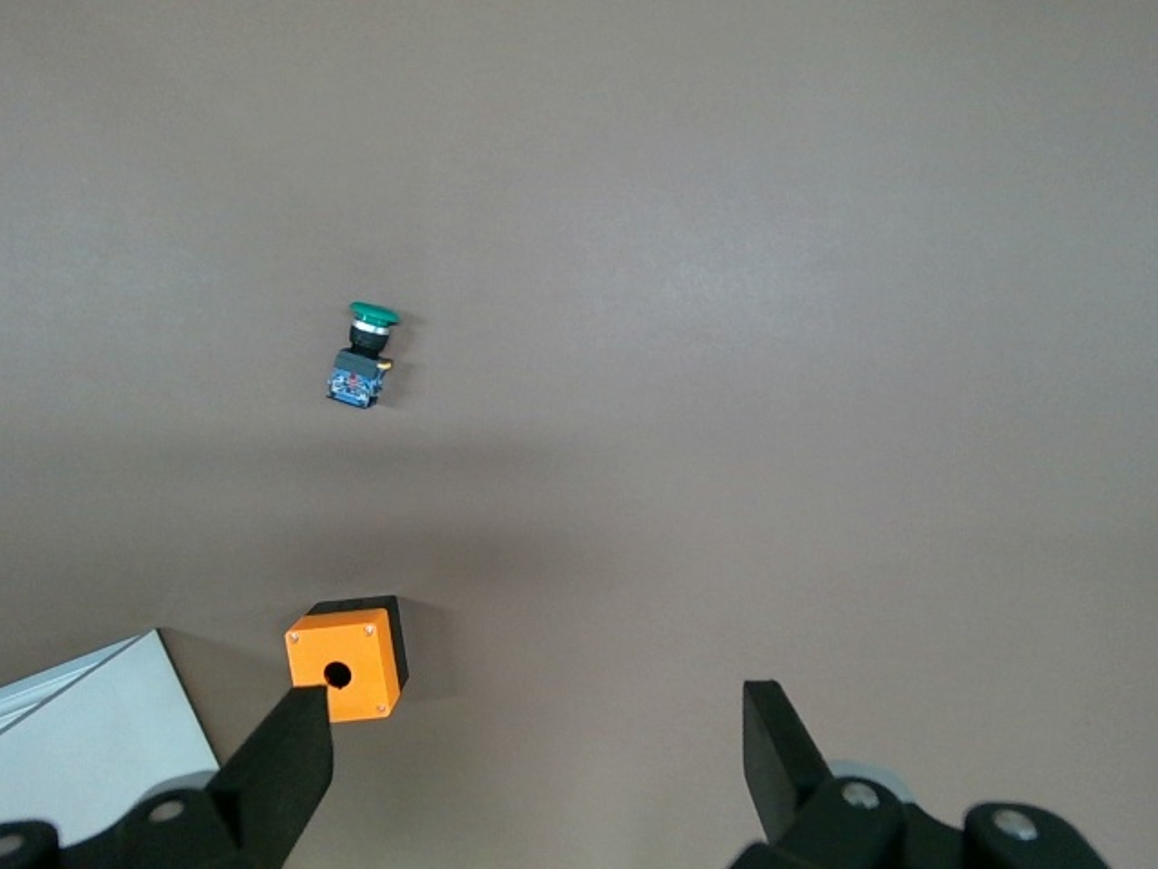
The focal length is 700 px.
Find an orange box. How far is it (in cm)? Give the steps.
Position in the image: (348, 659)
Endpoints: (339, 604), (352, 721)
Size in the image = √((352 - 339)² + (721 - 604)²) = 118 px
Actual size ≈ 9.1 cm
Distance from the camera = focal length · actual size / size in the image = 700 · 9.1 / 118 = 54.0 cm
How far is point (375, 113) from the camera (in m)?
0.542
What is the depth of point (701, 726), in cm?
61.3
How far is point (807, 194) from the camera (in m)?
0.547
